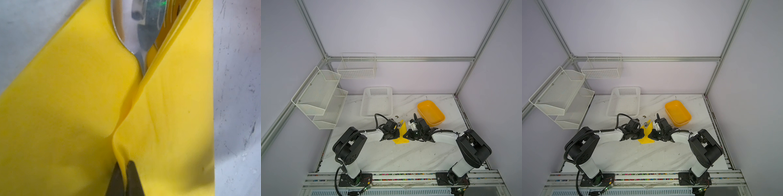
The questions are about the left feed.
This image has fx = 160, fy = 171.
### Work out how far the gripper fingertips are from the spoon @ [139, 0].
8.9 cm

